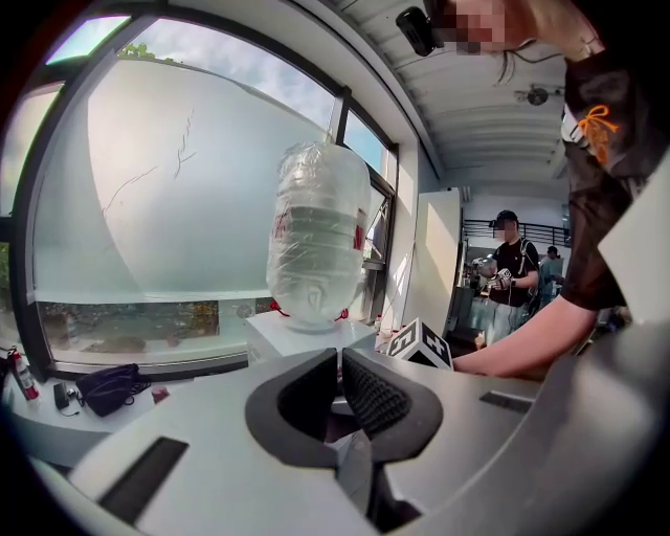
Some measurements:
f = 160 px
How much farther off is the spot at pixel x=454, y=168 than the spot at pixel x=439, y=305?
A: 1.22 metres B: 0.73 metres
B
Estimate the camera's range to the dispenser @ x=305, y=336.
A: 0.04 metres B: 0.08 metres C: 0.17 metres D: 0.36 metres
D
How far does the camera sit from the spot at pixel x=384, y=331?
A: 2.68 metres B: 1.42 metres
B
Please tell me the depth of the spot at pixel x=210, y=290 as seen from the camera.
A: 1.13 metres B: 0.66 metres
B
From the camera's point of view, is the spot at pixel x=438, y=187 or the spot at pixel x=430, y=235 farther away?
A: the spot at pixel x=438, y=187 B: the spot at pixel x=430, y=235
A
